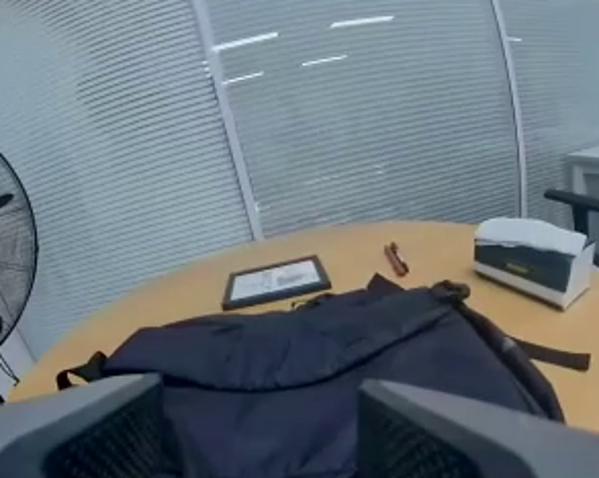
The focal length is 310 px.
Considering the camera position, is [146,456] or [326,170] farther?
[326,170]

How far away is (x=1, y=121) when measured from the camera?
74.6cm

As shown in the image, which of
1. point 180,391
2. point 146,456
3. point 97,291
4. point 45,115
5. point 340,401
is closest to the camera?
point 146,456

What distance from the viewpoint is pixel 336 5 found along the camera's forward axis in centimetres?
86.0

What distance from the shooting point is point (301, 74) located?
2.971ft

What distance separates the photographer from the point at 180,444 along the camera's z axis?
0.716ft

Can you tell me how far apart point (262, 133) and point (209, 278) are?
49.1 centimetres

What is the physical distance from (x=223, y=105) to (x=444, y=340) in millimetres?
874

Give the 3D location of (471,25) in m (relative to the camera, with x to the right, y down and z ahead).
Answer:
(0.654, -0.771, 0.945)

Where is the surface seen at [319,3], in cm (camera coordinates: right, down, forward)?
(8.5, -75.4, 85.0)

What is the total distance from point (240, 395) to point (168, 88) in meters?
0.905

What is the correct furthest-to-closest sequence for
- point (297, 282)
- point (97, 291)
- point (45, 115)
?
point (97, 291) > point (45, 115) > point (297, 282)

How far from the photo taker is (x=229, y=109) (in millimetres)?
895

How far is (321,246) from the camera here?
0.790 meters

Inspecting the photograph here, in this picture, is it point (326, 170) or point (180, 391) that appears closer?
point (180, 391)

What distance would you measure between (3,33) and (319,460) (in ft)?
4.737

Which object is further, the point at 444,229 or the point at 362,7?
the point at 362,7

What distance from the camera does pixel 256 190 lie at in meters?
0.981

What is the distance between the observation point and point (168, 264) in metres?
0.994

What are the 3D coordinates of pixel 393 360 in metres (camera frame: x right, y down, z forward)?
(0.091, 0.115, 0.282)

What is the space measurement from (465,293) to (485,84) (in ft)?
3.497

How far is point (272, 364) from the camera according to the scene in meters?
0.321

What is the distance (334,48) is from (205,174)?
58.4cm
